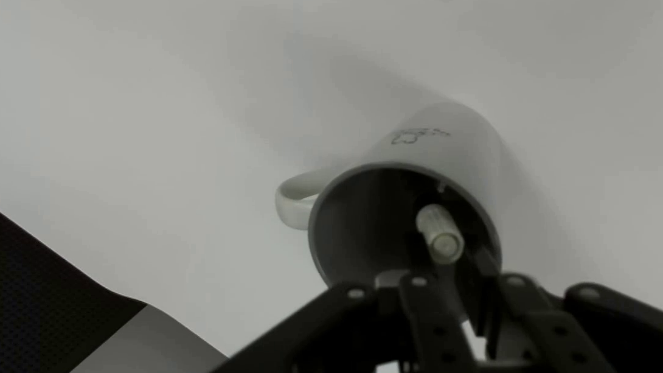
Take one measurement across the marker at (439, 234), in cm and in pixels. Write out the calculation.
True span ~ 1.4 cm
Edge pixels: (425, 242), (457, 226)
Span in pixels = sqrt((457 - 425)**2 + (242 - 226)**2) = 36 px
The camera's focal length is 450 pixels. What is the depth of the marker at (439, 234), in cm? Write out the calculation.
Depth = focal length * true span / span in pixels = 450 * 1.4 / 36 = 17.5 cm
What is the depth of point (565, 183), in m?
0.283
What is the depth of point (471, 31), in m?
0.259
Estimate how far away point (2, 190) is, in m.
0.471
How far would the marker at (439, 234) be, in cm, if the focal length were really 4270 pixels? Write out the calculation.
Depth = focal length * true span / span in pixels = 4270 * 1.4 / 36 = 166.1 cm
